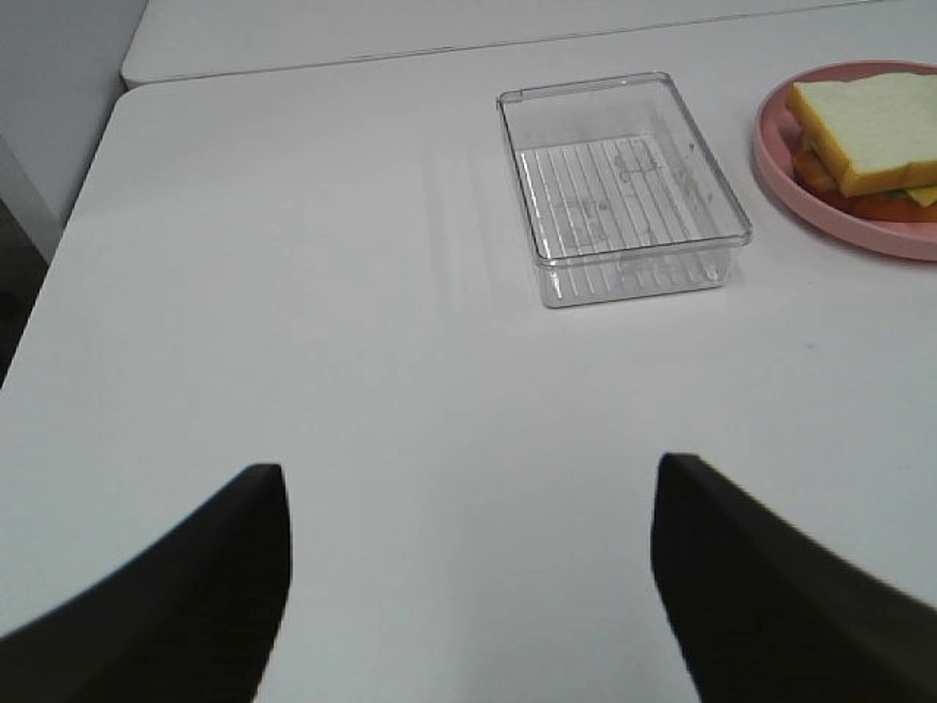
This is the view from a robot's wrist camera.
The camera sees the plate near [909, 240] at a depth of 462 millimeters.
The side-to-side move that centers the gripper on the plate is 286 millimeters right.
